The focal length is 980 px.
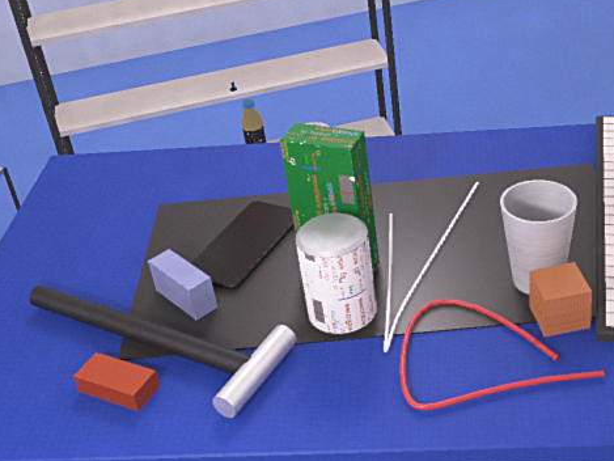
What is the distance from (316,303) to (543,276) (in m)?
0.236

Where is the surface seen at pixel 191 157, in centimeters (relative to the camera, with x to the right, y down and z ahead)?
(-16.1, -10.2, 137.5)

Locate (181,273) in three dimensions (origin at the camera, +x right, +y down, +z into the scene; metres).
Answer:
(-0.137, 0.046, 1.086)

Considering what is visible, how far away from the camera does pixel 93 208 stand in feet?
4.268

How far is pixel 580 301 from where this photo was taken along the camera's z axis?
0.966 meters

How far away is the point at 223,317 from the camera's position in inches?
42.62

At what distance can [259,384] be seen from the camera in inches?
38.45

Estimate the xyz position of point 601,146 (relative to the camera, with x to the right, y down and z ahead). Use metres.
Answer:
(0.380, -0.109, 1.236)

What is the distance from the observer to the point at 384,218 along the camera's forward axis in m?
1.193

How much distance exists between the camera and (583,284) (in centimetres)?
96.9

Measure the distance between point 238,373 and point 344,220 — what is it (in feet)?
0.616

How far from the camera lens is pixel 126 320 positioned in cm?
106.2

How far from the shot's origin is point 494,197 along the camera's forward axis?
1.197m

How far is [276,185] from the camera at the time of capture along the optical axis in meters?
1.288
